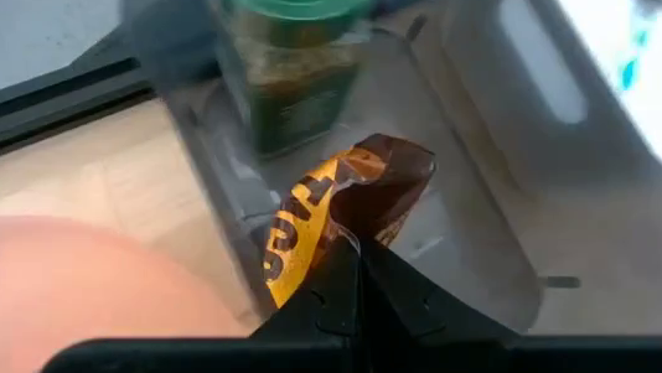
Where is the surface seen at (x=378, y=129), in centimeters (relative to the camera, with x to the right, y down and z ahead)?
(2.4, -2.9, 20.7)

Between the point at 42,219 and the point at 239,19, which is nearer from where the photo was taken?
the point at 239,19

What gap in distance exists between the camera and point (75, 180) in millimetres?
181

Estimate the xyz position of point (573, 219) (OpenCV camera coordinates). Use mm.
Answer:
(107, 15, 181)

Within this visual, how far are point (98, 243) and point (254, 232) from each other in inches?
2.77

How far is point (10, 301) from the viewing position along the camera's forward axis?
162 mm

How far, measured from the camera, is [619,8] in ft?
0.781

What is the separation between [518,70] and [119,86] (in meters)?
0.177

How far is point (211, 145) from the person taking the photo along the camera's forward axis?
0.633 ft

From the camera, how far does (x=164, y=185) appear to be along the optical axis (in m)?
0.187

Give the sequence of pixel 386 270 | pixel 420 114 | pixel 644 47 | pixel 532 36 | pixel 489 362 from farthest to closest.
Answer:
pixel 644 47 > pixel 420 114 > pixel 532 36 > pixel 386 270 > pixel 489 362

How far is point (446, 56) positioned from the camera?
0.220 m

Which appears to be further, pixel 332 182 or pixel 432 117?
pixel 432 117

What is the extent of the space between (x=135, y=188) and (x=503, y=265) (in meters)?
0.182

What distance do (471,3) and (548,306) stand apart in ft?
0.492

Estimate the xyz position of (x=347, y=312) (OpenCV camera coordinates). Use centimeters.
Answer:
(0.3, 2.0, 6.5)

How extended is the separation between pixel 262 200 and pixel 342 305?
128 mm

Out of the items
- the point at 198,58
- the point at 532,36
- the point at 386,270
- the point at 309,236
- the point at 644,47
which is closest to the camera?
the point at 386,270

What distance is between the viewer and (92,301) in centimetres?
17.0

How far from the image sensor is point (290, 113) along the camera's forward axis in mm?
142

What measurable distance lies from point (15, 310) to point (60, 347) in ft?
0.080

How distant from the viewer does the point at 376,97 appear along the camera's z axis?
0.210m

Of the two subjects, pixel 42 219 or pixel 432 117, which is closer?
pixel 42 219
